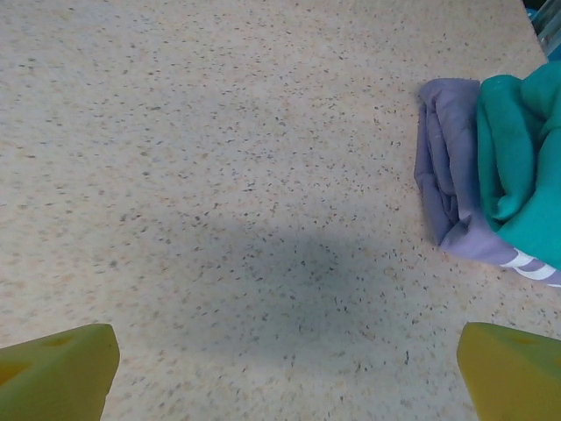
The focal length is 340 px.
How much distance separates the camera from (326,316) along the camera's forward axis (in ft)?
0.709

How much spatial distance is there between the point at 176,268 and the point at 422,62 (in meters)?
0.312

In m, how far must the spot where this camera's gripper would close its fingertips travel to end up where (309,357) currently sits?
0.122

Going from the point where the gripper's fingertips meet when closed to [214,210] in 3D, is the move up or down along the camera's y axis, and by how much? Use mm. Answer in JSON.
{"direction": "up", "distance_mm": 37}

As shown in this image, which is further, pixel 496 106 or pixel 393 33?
pixel 393 33

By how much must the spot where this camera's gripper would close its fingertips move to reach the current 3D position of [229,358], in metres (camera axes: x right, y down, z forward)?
(-0.032, 0.048, 0.103)

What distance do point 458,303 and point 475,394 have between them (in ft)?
0.534

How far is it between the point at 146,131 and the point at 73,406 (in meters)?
0.217

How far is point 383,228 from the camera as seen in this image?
9.89 inches

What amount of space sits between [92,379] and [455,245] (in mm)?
214

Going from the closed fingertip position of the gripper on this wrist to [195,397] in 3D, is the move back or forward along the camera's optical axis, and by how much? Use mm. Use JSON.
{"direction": "forward", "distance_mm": 92}

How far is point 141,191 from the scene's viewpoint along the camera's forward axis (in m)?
0.235

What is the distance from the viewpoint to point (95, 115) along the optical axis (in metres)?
0.258

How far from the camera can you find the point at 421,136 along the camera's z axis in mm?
293

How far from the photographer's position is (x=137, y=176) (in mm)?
240

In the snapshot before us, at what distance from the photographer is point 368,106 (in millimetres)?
306

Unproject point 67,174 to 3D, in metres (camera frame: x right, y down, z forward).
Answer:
(-0.147, -0.027, 0.232)

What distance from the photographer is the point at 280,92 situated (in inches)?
11.71

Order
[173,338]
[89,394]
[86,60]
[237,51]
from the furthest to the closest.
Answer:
[237,51]
[86,60]
[173,338]
[89,394]

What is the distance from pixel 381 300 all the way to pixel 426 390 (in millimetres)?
58

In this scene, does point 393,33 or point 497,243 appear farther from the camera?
point 393,33

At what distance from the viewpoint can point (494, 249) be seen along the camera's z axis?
21.8 centimetres

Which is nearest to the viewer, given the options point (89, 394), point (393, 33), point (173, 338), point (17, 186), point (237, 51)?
point (89, 394)

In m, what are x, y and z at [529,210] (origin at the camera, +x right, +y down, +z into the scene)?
(0.127, -0.002, 0.174)

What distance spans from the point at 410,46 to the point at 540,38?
0.674ft

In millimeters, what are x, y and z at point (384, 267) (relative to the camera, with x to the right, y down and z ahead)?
(71, 37, 237)
